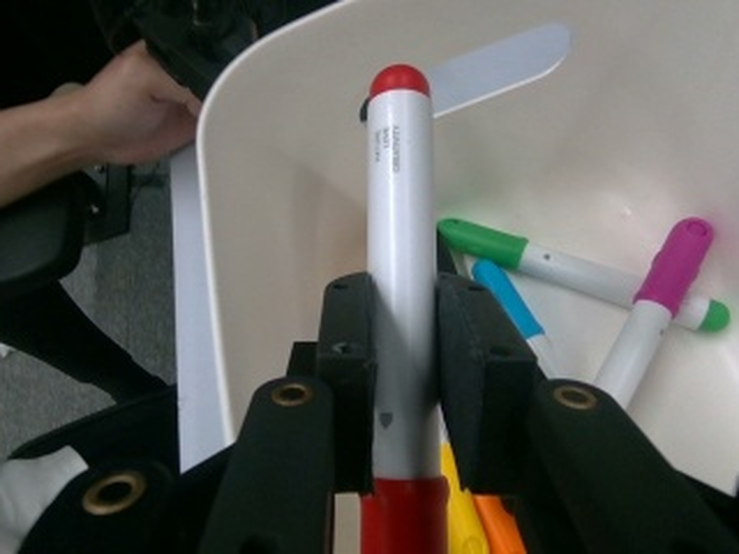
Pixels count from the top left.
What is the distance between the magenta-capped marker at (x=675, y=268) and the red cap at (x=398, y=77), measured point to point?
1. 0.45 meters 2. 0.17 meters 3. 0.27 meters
2
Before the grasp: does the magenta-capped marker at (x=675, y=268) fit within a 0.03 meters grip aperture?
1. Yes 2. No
1
